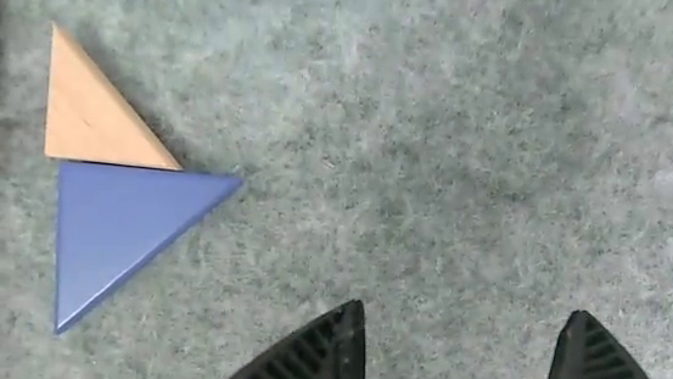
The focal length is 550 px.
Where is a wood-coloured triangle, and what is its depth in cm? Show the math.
Pixel: (91, 109)
Edges: (46, 155), (120, 93)
Size in pixels = √((120 - 46)² + (155 - 93)²) = 97 px
True size ≈ 2.5 cm
Distance from the camera = focal length × true size / size in pixels = 550 × 2.5 / 97 = 14.2 cm
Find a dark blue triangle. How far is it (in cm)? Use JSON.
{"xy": [117, 226], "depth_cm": 15.1}
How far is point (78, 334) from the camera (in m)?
0.160
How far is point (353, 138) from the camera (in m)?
0.165
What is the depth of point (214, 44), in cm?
15.7
